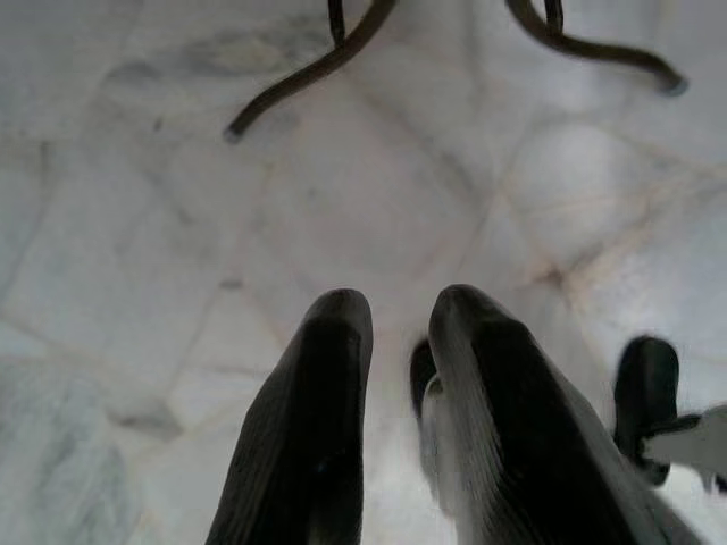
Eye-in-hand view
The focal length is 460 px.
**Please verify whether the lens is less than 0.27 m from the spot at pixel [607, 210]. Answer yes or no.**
No.

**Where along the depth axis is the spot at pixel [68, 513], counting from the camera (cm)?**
Roughly 70.4 cm.

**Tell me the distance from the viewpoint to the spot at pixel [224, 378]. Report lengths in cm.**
The camera is 68.4 cm from the spot at pixel [224, 378].

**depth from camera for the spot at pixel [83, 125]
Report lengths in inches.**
Maybe 32.6 in.

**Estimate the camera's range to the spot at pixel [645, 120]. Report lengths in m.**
It's about 0.648 m away.

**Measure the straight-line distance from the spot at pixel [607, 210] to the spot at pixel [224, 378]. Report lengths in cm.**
About 60.1 cm.

